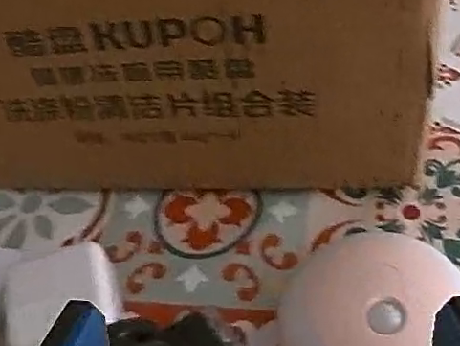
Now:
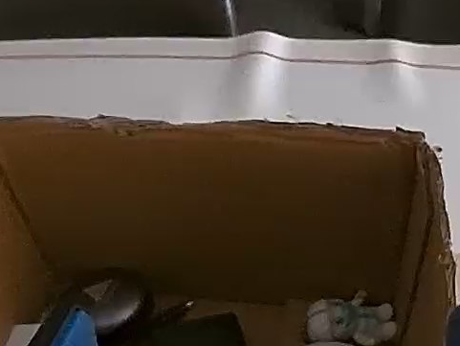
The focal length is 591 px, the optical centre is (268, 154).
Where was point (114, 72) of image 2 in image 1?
out of view
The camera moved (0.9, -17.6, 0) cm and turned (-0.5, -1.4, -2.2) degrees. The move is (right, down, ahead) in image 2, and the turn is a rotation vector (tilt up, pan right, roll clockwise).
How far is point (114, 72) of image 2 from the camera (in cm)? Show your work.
In image 1: out of view, so can't triangulate
Estimated depth ≈ 55.1 cm
